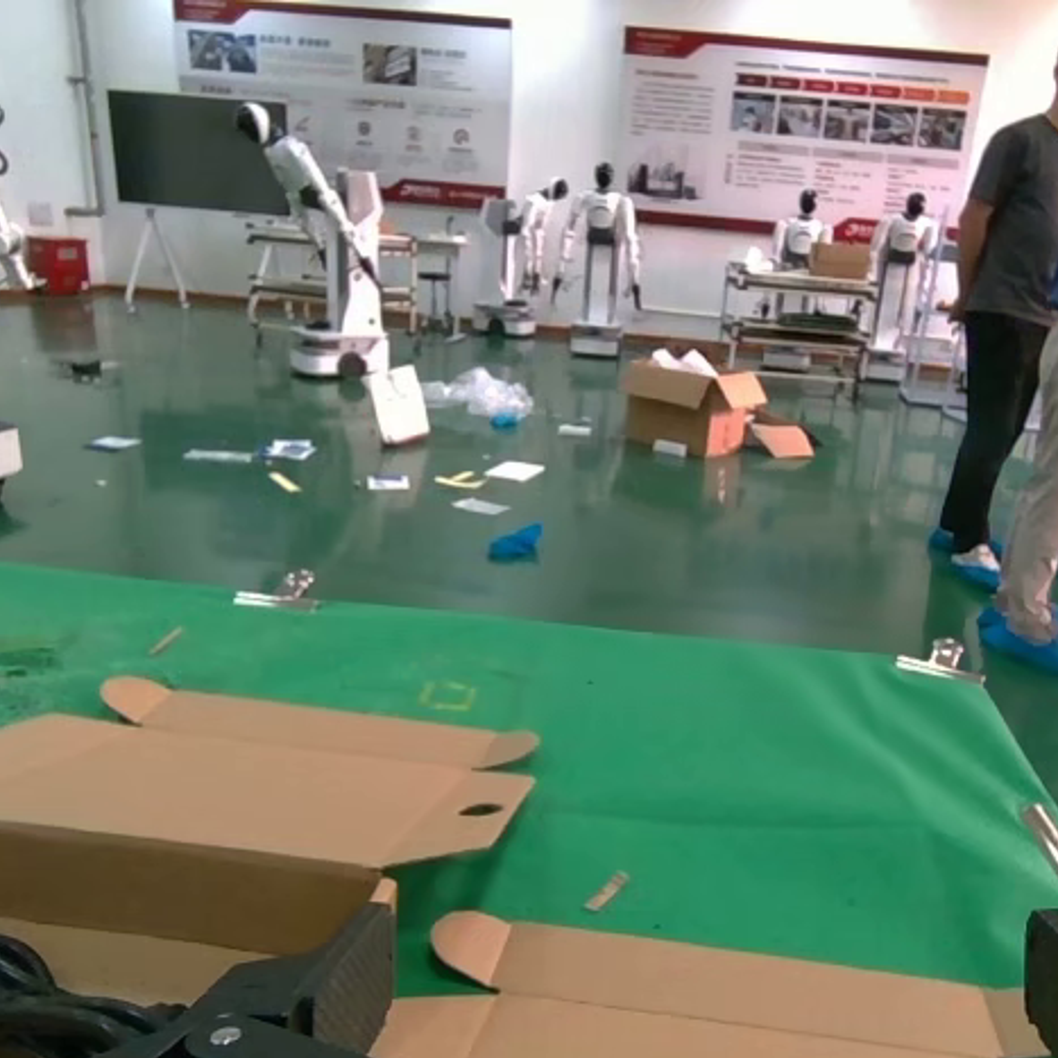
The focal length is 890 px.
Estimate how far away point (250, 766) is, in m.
0.534
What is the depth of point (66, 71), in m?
6.049
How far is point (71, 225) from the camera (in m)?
6.382
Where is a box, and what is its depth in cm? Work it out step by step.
Pixel: (676, 406)
Edges: (628, 404), (745, 417)
Size in pixels = √((745 - 628)² + (417 - 404)²) = 118 px
True size ≈ 59.3 cm
Distance = focal length × true size / size in pixels = 890 × 59.3 / 118 = 447.3 cm
